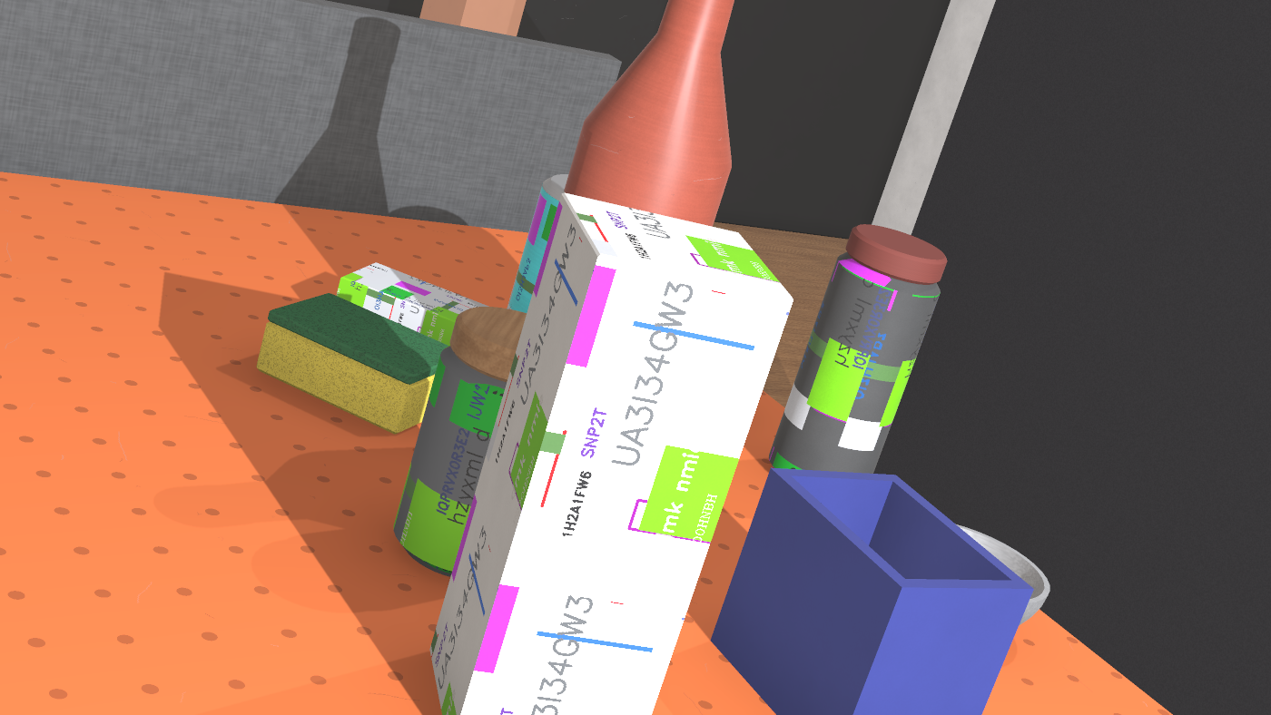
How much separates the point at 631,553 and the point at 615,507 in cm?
2.0

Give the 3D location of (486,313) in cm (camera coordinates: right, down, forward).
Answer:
(-6.6, -2.0, 76.4)

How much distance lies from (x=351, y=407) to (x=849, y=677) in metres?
0.326

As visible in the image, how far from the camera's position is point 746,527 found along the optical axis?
915 mm

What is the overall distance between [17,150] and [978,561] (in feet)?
2.297

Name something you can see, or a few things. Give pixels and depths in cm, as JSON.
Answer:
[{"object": "jar", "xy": [860, 352], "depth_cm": 95.0}, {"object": "bin", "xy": [857, 610], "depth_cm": 69.8}]

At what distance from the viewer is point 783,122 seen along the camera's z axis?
4.090 metres

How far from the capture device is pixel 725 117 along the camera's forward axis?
83.5 cm

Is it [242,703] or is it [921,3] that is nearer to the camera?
[242,703]

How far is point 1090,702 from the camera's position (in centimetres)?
83.9

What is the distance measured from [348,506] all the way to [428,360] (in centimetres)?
12.7

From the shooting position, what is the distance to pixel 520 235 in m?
1.306

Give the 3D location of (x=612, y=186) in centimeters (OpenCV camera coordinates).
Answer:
(-1.1, -8.1, 81.8)

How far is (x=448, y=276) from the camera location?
1.163 meters

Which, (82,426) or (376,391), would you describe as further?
(376,391)

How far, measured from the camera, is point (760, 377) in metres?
0.606

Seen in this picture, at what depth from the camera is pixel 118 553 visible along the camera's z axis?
70.3 centimetres

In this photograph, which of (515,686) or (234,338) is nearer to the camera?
(515,686)
